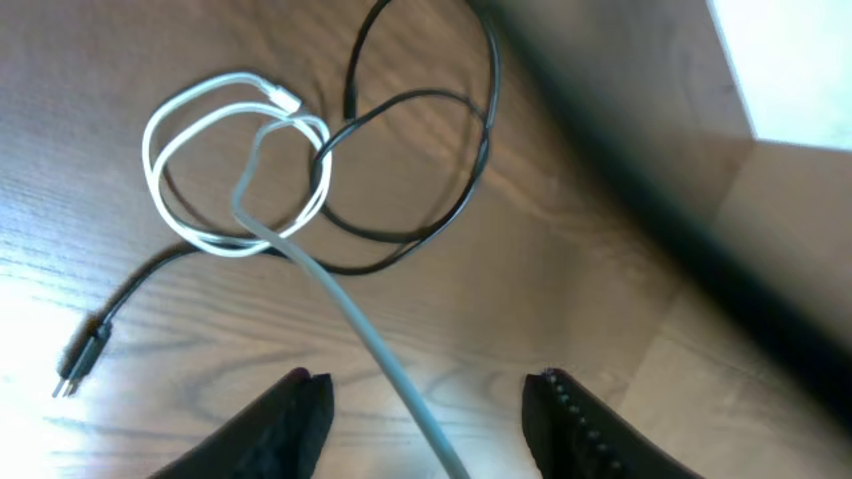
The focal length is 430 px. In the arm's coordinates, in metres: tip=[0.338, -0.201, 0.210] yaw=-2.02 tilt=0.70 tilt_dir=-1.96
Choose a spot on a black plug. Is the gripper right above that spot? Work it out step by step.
Black plug: pixel (93, 334)
Where the gripper would land: (186, 179)
Offset right in the picture ≈ -0.064 m
Offset up in the picture ≈ -0.081 m
Picture right, in the arm's axes = (cos(yaw), sin(yaw)) = (cos(-2.02), sin(-2.02)) = (-0.434, -0.901)
Picture up, in the arm's axes = (-sin(yaw), cos(yaw)) = (0.901, -0.434)
Move = offset right × picture right + offset up × picture up = -0.064 × (-0.434, -0.901) + (-0.081) × (0.901, -0.434) = (-0.045, 0.093) m
Goal = tip + move = (0.338, -0.201) + (-0.045, 0.093) = (0.293, -0.108) m
Distance to move = √((-0.045)² + 0.093²) = 0.103 m
Lined up (within 0.02 m)? 0.103 ≥ 0.02, so no
